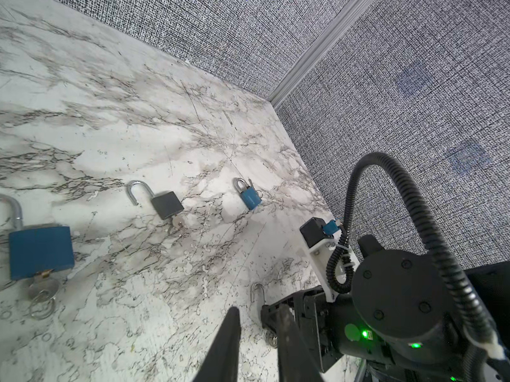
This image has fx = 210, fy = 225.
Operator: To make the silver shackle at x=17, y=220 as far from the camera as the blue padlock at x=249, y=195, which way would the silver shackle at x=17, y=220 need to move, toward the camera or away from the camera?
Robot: Away from the camera.
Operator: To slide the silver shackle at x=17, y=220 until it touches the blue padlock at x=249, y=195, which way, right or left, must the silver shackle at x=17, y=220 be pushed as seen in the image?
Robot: Right.
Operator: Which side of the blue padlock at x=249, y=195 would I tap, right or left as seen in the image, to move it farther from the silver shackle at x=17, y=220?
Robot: Left.
